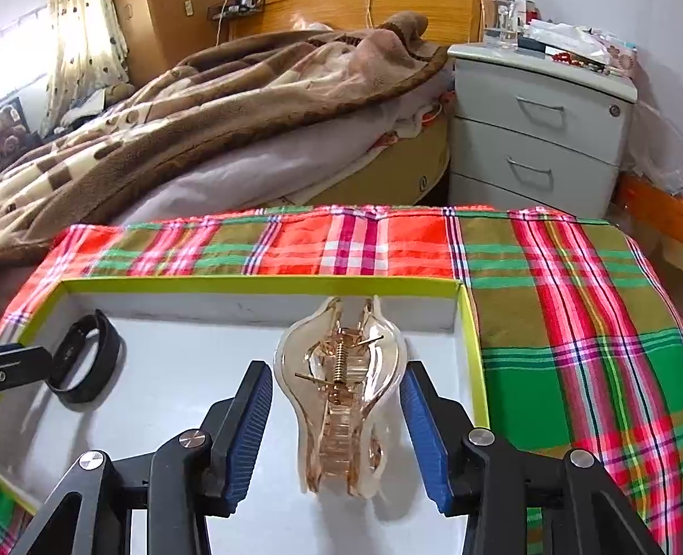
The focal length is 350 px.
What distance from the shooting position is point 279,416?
0.153 meters

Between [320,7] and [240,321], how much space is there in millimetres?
1484

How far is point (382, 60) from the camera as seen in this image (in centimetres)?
63.1

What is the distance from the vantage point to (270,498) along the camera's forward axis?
0.403ft

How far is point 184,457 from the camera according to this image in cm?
6.5

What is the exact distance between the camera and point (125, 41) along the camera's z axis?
1590mm

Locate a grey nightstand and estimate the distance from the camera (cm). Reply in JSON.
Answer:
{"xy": [535, 140], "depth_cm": 59.9}

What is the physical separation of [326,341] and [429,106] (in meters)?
0.757

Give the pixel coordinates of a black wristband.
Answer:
(86, 357)

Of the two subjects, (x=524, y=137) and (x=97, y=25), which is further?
(x=97, y=25)

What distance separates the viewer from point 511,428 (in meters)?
0.136

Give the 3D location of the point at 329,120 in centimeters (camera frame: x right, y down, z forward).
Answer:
(-1.8, -24.8, 51.7)

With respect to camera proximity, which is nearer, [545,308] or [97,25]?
[545,308]

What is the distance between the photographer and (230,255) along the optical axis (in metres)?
0.239

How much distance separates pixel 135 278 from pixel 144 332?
3.5 cm

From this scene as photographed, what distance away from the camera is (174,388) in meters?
0.167

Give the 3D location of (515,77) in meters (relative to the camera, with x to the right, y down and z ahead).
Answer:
(0.345, -0.395, 0.547)

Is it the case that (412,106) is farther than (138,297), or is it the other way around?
(412,106)

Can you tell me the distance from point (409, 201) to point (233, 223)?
0.548 meters
